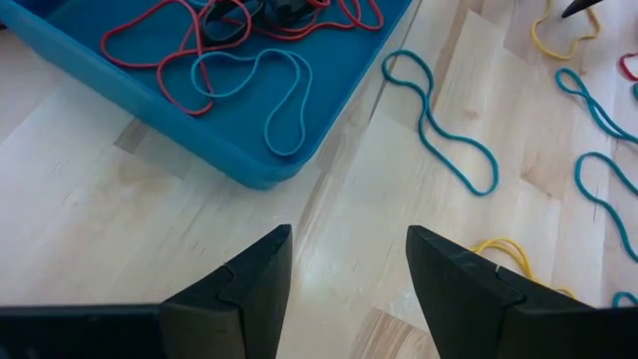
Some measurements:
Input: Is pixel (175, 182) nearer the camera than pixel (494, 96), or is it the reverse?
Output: Pixel (175, 182) is nearer.
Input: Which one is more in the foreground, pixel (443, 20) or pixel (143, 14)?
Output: Pixel (143, 14) is closer.
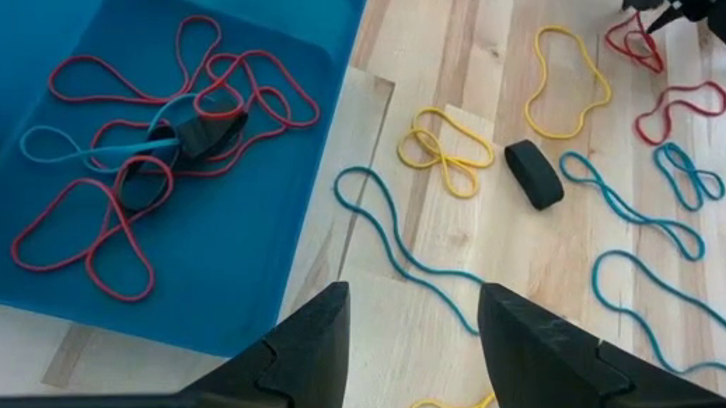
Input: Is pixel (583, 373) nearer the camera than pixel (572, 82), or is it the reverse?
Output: Pixel (583, 373) is nearer.
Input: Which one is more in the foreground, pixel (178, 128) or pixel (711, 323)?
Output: Pixel (178, 128) is closer.
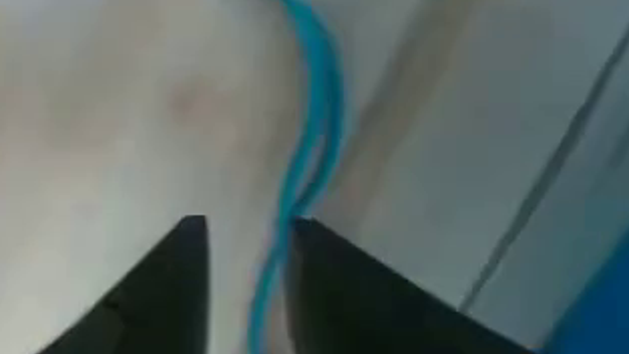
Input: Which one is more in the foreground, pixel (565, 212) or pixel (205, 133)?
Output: Pixel (205, 133) is closer.
